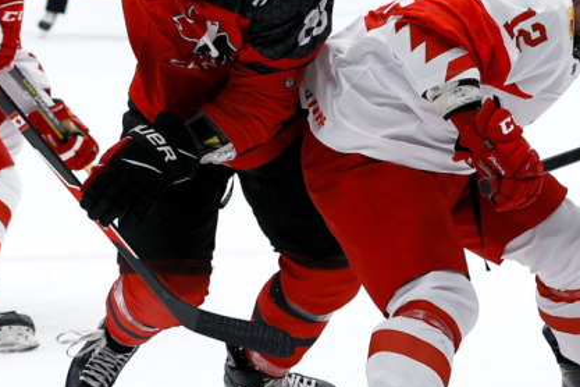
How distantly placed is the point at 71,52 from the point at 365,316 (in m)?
9.73

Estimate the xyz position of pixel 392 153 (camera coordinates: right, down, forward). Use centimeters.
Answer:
(15, -6, 454)

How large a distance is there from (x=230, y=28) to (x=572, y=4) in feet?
1.65

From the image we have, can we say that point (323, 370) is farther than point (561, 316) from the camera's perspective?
Yes

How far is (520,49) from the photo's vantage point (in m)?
4.50

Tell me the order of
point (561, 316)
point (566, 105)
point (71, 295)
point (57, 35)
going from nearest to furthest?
point (561, 316)
point (71, 295)
point (566, 105)
point (57, 35)

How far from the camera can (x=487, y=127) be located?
4219 millimetres

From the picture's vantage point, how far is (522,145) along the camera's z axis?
4252 millimetres

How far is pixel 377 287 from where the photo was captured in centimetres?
449

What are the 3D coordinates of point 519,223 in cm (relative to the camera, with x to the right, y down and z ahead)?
(35, 5, 485)

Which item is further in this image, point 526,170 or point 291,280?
point 291,280

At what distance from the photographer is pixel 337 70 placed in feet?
15.4

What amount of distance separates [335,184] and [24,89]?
1.86 meters

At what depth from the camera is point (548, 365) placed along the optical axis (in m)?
6.11

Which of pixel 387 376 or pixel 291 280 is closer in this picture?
pixel 387 376

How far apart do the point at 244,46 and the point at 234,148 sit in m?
0.15

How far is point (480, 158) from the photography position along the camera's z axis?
429 cm

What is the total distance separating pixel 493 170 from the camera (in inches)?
170

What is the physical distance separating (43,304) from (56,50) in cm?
943

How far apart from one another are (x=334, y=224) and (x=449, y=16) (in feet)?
1.24

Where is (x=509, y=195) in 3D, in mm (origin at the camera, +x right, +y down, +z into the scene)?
(300, 3, 4310)

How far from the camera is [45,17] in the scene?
18291mm

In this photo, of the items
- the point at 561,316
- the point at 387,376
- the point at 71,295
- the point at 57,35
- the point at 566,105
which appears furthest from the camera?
the point at 57,35
